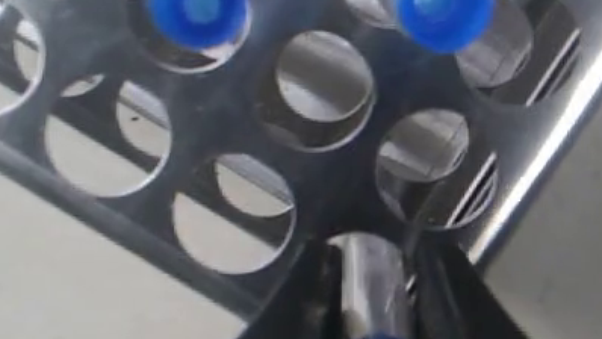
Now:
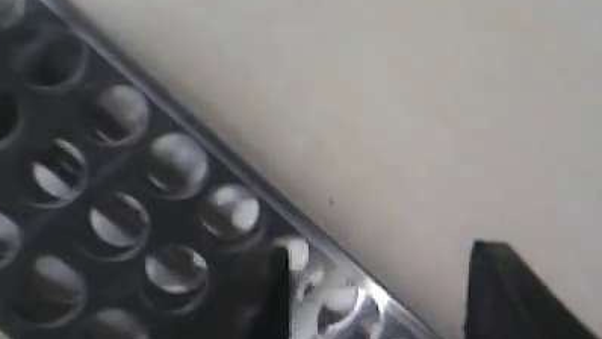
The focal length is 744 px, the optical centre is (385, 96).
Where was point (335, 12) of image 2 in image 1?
out of view
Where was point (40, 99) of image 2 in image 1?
out of view
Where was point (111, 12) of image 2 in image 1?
out of view
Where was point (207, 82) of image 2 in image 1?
out of view
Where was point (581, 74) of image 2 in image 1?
out of view
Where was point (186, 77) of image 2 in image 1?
out of view
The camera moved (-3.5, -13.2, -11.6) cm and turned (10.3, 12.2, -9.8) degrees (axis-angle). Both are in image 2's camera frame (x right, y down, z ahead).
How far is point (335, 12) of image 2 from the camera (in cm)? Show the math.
Match in image 1: out of view, so can't triangulate
Estimated depth ~ 34.2 cm
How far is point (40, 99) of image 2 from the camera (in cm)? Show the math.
Match in image 1: out of view, so can't triangulate
Estimated depth ~ 22.9 cm
